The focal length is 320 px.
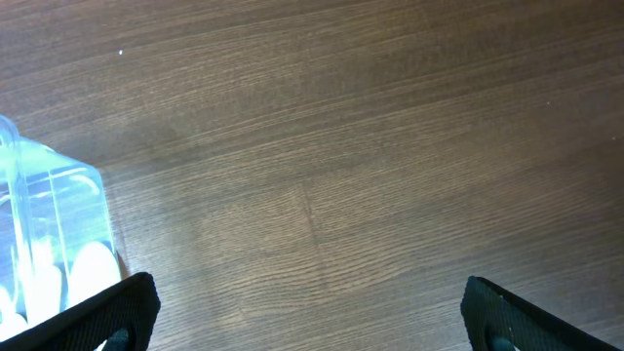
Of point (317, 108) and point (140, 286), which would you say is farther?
point (317, 108)

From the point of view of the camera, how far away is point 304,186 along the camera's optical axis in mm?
282

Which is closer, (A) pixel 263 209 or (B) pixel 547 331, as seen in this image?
(B) pixel 547 331

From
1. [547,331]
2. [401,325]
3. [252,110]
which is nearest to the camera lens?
[547,331]

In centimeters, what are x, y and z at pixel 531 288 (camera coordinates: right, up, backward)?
(18.9, -9.6, -26.5)

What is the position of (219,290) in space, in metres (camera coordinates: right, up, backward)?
(-0.075, -0.097, -0.265)

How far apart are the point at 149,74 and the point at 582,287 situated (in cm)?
43.2

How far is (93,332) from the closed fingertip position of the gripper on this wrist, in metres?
0.054

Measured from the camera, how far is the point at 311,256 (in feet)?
0.887

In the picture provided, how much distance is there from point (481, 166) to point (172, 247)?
28.3 cm

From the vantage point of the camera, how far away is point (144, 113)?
29.5cm

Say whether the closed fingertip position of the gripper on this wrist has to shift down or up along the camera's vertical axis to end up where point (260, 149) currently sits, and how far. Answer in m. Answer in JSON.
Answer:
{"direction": "up", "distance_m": 0.057}

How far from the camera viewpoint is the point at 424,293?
264 millimetres

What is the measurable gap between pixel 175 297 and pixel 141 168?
0.118m

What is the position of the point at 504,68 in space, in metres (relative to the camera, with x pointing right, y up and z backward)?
(0.189, 0.102, -0.304)

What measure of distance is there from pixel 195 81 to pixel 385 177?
0.200 meters

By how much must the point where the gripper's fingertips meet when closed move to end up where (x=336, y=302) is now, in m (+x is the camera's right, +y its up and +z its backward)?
(0.023, -0.072, -0.169)

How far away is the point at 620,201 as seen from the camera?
0.279 m

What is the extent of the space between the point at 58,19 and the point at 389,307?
16.47 inches

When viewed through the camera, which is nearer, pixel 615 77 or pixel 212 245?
pixel 212 245

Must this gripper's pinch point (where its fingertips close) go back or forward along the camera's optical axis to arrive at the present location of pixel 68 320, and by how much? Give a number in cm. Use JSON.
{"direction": "back", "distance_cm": 3.1}

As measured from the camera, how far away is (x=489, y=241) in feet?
0.894

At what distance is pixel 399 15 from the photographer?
0.315 metres

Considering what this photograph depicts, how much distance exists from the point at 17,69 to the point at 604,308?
57.2cm

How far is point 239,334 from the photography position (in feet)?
0.848

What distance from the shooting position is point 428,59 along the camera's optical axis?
1.002 feet

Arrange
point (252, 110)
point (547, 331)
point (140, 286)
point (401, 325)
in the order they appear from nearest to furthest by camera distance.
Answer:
point (547, 331) < point (140, 286) < point (401, 325) < point (252, 110)
